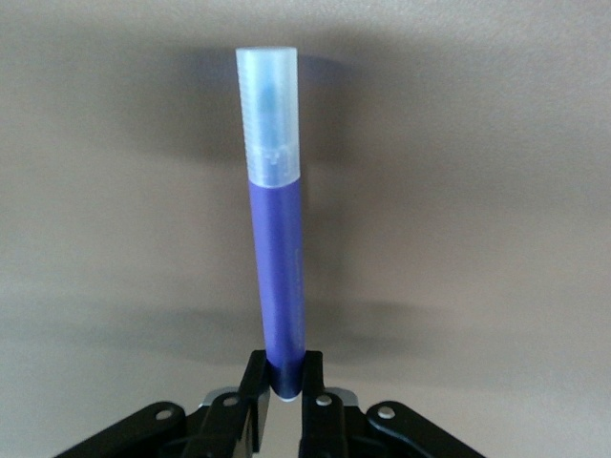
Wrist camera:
Question: Which has more distance from the camera: point 482,411 or point 399,161?
Answer: Point 482,411.

Question: Please give distance of the purple pen seen at 278,234 from point 548,117.
Answer: 8.3 centimeters.

Question: Measure the straight-line distance from point 152,440 to point 146,317.
Answer: 5.6 centimeters.

Question: Please compute the straight-line distance between point 201,406 and point 482,411.
Answer: 12.7 centimeters.

Question: The purple pen seen at 278,234 is how far from the camera?
Answer: 10.4 centimeters.

Question: Guess how far point 509,168 is from the lens.
Answer: 11.1 centimeters.

Question: Tell me the distance from the viewpoint to point 201,406.
Answer: 12.4 centimeters.

Question: Which is closest to the camera between point 548,117 and point 146,317?
Answer: Point 548,117.

